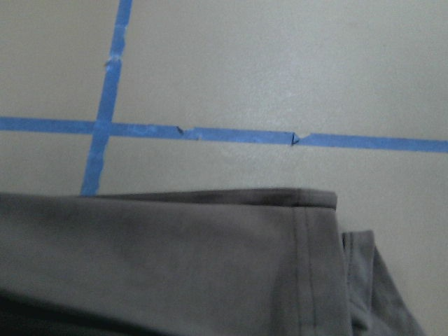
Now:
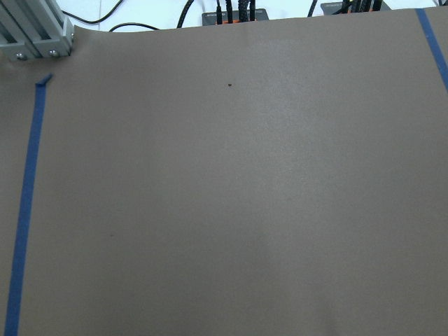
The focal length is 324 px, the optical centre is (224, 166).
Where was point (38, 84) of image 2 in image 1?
out of view
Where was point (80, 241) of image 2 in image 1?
out of view
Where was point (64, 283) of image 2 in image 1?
out of view
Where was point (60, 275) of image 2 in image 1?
out of view
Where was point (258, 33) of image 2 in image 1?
out of view
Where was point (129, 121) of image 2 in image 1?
out of view
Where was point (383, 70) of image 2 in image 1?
out of view
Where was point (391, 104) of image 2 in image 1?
out of view
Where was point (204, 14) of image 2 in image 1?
out of view
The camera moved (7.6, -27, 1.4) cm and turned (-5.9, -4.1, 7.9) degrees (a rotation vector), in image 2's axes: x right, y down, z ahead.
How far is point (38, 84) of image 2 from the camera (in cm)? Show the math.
Same point in image 1: out of view, so can't triangulate
Estimated depth ≈ 32.3 cm
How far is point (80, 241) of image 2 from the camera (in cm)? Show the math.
Same point in image 1: out of view, so can't triangulate
Estimated depth ≈ 26.6 cm
